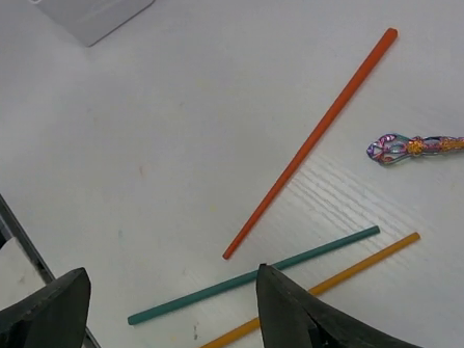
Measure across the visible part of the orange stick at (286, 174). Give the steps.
Actual size: about 18.6 cm
Endpoints: (224, 257), (395, 29)
Apparent size = sqrt((395 - 224)^2 + (257 - 29)^2) = 285 px
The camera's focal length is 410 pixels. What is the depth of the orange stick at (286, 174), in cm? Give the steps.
Depth = focal length * actual size / apparent size = 410 * 18.6 / 285 = 26.8 cm
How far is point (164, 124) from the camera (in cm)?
34.6
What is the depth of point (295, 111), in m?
0.289
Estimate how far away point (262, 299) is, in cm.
14.2
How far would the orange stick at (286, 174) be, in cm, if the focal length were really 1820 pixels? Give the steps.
Depth = focal length * actual size / apparent size = 1820 * 18.6 / 285 = 118.8 cm
